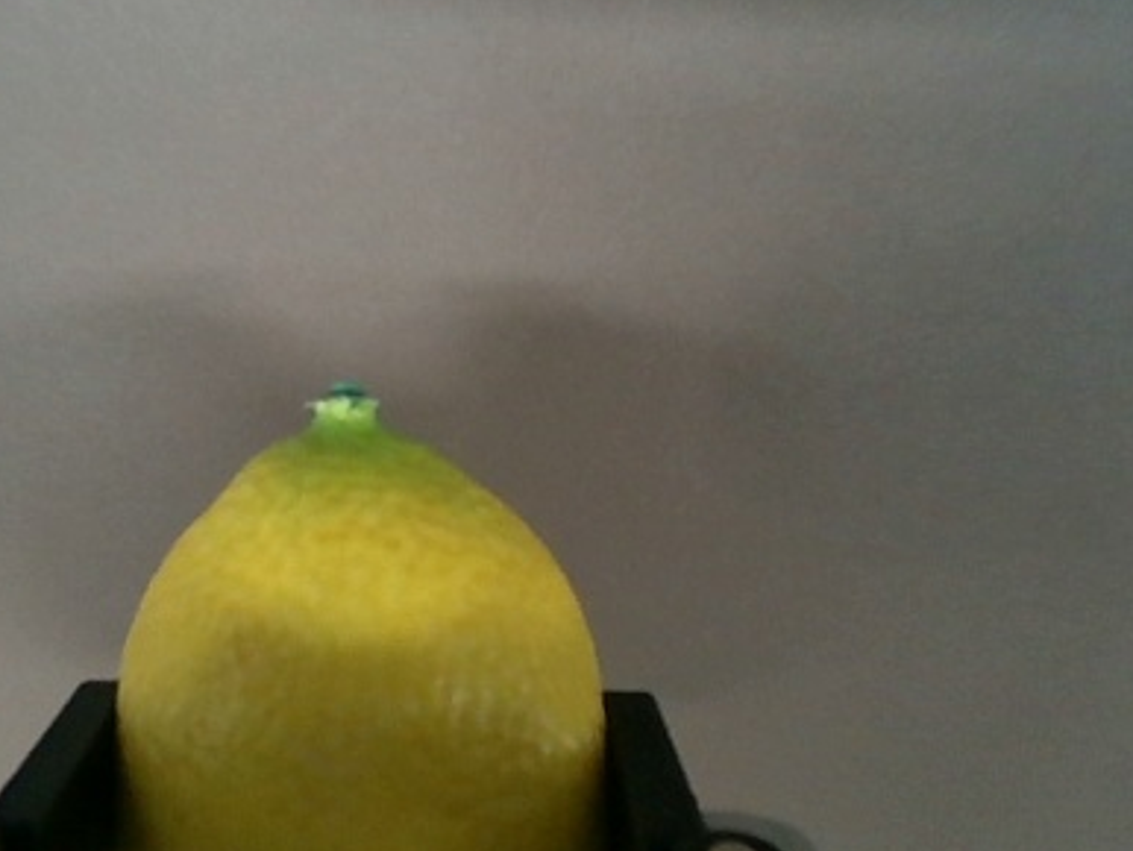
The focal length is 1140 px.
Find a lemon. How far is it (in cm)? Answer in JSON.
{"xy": [359, 711], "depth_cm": 12.5}
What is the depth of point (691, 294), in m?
0.170
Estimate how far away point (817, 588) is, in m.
0.191
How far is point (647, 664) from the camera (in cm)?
20.1
